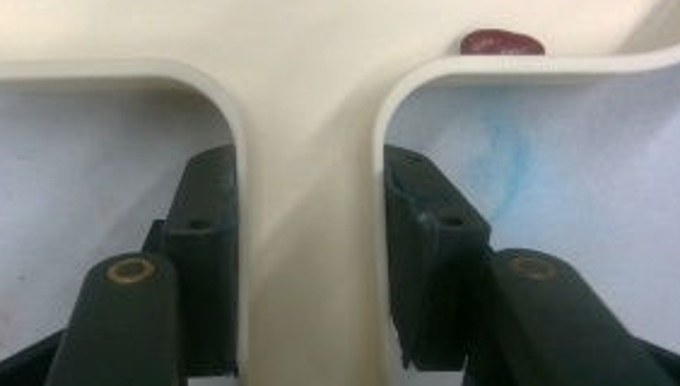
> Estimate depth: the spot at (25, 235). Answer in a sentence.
In camera coordinates, the spot at (25, 235) has a depth of 4.0 inches.
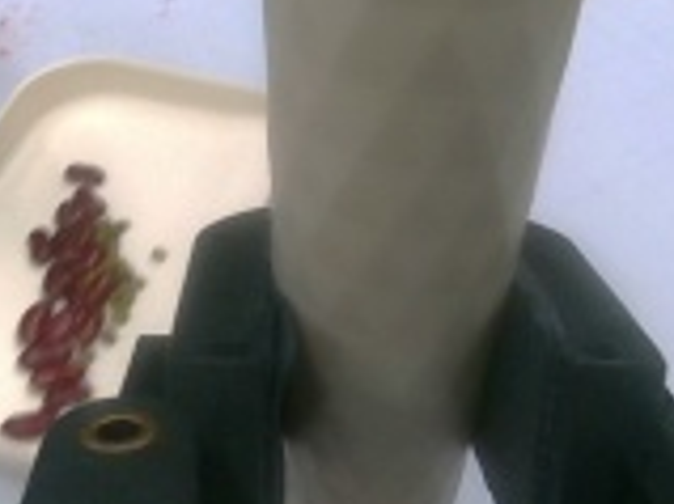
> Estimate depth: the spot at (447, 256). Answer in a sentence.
In camera coordinates, the spot at (447, 256) has a depth of 3.1 inches.
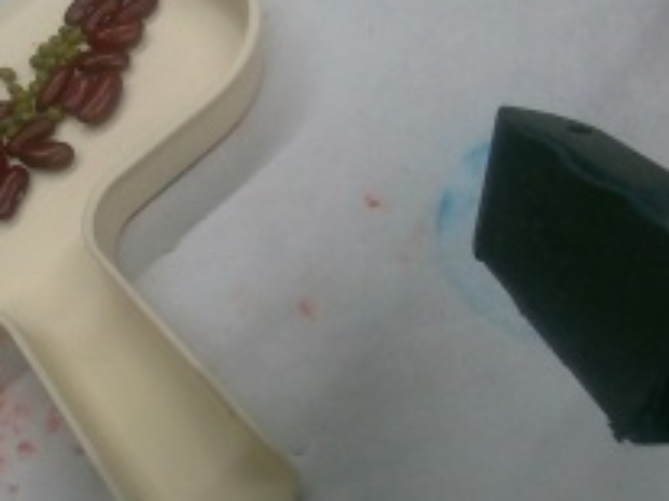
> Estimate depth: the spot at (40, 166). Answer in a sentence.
In camera coordinates, the spot at (40, 166) has a depth of 6.9 inches.
